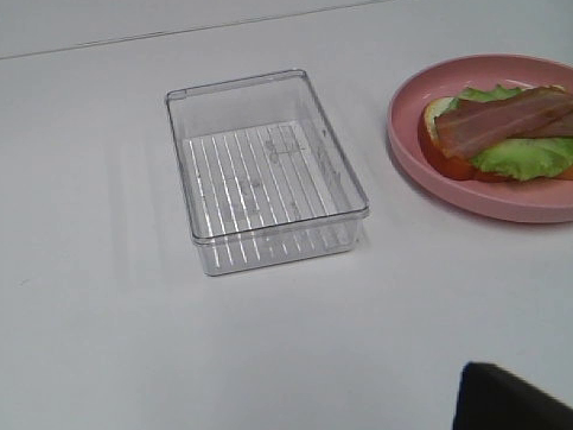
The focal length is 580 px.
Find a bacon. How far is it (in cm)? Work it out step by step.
Position in the image: (471, 127)
Endpoints: (439, 141), (558, 88)
Apparent span = sqrt((558 - 439)**2 + (141 - 88)**2) = 130 px
Real span ~ 11.9 cm
Distance from the camera = focal length * real span / apparent span = 580 * 11.9 / 130 = 53.1 cm
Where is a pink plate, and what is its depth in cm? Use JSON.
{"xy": [542, 201], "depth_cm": 47.5}
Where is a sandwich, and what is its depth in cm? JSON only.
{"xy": [502, 133], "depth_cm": 49.1}
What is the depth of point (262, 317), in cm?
43.1
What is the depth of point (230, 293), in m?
0.448
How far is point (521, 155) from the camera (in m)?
0.480
